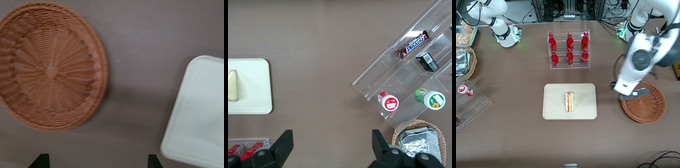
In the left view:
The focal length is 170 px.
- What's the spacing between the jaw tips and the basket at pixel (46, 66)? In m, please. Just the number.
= 0.333
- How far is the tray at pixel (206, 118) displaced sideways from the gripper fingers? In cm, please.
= right by 24.2
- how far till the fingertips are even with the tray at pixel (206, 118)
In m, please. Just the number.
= 0.239
